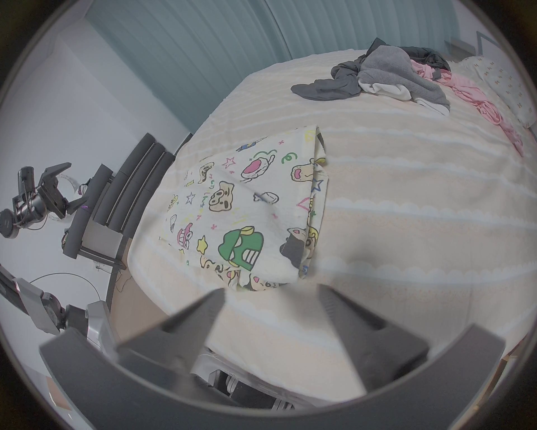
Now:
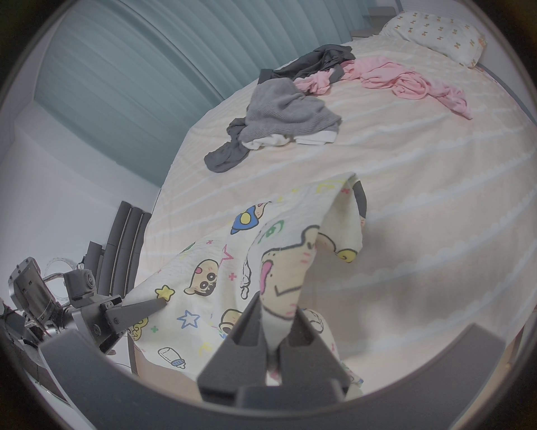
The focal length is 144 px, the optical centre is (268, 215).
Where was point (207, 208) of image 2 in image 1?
[307, 123]
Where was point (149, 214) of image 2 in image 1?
[172, 153]
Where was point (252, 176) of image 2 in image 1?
[374, 110]
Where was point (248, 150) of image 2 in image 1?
[361, 91]
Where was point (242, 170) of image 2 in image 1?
[356, 102]
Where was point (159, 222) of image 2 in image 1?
[207, 140]
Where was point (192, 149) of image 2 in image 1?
[260, 85]
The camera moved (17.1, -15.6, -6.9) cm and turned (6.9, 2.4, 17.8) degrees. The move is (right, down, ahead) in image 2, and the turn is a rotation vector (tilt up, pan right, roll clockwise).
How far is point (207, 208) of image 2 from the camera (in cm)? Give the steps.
In image 1: (307, 123)
Lens distortion: too large to triangulate
Depth ≈ 36.0 cm
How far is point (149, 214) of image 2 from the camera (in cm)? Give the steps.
In image 1: (172, 153)
Lens distortion: too large to triangulate
Depth ≈ 171.4 cm
